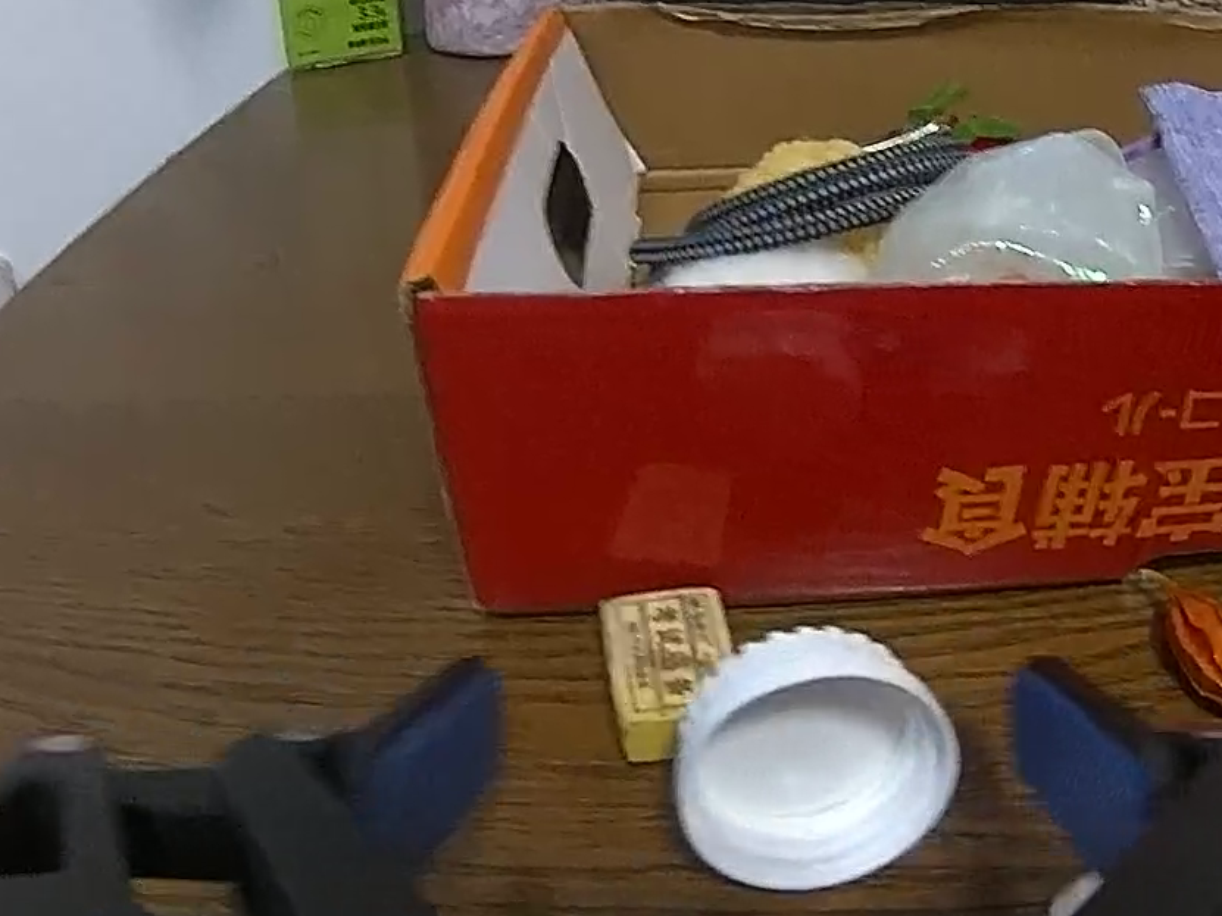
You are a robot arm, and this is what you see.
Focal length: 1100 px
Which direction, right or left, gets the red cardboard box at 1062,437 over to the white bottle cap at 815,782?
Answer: left
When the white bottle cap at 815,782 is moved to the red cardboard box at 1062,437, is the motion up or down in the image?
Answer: up
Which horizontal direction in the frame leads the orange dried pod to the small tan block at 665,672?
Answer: left
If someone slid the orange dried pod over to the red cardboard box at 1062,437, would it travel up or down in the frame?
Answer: up
